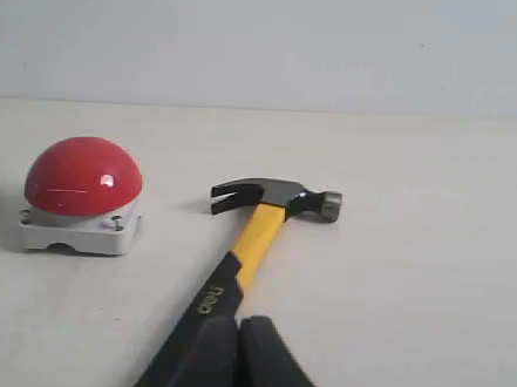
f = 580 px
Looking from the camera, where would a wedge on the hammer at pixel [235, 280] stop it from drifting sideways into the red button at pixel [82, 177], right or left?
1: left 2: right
1
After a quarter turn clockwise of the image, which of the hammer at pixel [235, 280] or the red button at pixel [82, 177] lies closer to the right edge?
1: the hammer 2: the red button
2
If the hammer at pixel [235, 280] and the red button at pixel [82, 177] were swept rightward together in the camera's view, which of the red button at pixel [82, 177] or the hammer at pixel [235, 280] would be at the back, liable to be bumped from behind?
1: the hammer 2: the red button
2
